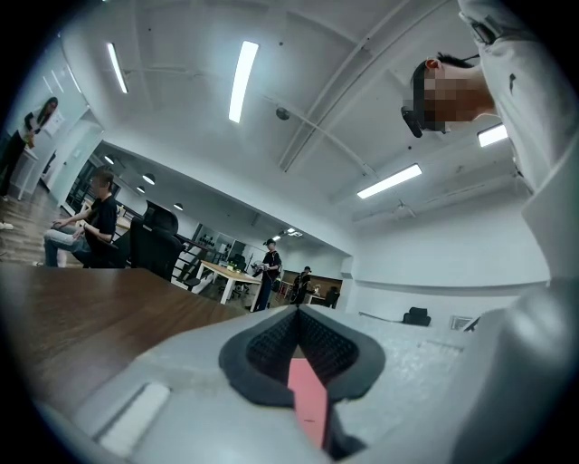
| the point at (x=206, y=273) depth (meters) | 3.5 |
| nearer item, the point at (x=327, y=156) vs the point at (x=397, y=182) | point at (x=397, y=182) |
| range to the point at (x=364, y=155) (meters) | 2.2 |
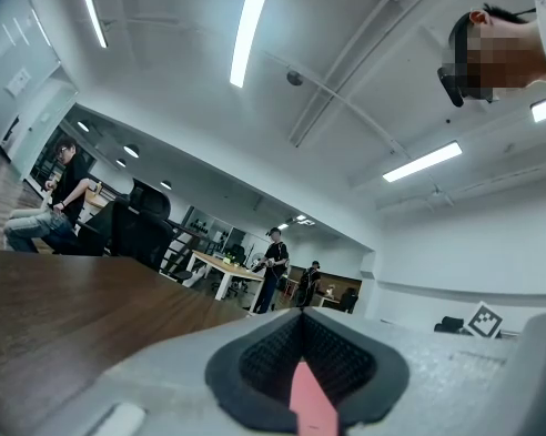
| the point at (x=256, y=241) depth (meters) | 5.4 |
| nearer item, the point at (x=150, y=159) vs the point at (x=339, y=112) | point at (x=339, y=112) |
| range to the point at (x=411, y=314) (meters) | 2.1 |
